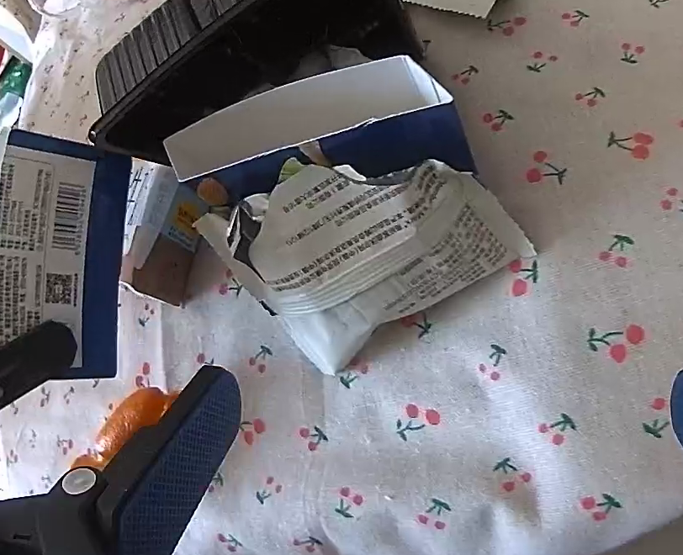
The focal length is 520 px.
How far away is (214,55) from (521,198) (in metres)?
0.121

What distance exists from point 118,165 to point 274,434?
125mm

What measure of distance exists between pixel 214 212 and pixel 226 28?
0.061 metres

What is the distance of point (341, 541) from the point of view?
185 millimetres

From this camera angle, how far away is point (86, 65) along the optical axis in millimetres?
415

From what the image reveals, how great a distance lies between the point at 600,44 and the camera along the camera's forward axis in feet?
0.606

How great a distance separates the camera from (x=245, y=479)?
21.3 cm

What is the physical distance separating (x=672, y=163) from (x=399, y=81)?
105mm

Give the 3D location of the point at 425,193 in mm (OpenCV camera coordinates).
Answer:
(25, -25, 152)

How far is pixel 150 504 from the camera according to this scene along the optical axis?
8.0 centimetres

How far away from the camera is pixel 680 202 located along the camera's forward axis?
5.91 inches

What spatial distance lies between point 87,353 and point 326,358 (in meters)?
0.097

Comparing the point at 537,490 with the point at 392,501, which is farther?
the point at 392,501

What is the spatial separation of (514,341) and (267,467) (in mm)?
117

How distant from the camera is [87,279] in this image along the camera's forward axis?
18.5 cm

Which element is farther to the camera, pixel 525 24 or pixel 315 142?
pixel 525 24

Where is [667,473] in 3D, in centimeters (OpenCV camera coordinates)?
(9.6, 6.4, 12.9)

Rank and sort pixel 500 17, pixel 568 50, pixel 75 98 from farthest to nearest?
1. pixel 75 98
2. pixel 500 17
3. pixel 568 50

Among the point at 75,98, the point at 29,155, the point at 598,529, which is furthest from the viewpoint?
the point at 75,98

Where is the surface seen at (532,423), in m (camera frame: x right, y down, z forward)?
(0.061, 0.050, 0.158)

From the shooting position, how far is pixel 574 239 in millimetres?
167

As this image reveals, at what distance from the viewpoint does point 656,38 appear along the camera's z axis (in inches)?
6.81

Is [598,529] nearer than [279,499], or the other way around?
[598,529]
